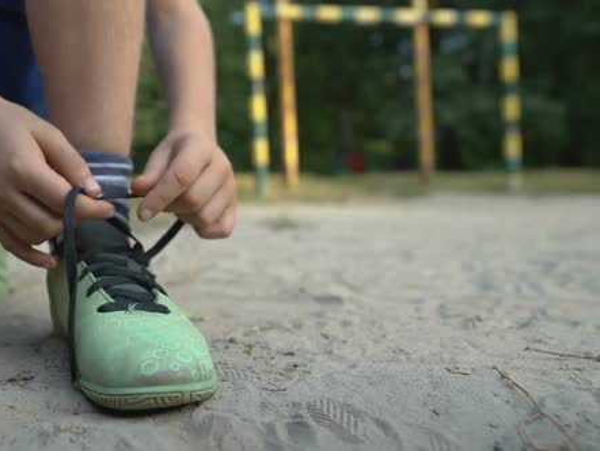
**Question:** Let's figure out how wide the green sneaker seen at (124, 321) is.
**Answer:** approx. 7.1 centimetres

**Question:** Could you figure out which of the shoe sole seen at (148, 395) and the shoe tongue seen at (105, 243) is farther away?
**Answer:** the shoe tongue

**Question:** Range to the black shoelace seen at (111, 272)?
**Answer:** approx. 71.0 centimetres

